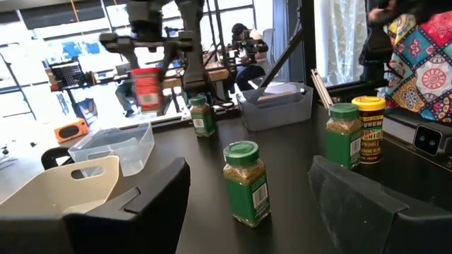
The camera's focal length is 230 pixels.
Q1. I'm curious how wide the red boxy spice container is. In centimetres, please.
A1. To grasp the red boxy spice container, the gripper must open about 4.9 cm.

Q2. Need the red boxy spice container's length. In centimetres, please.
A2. The longest visible dimension of the red boxy spice container is 8.0 cm.

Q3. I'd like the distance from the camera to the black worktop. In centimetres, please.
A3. From the lens, the black worktop is about 49.9 cm away.

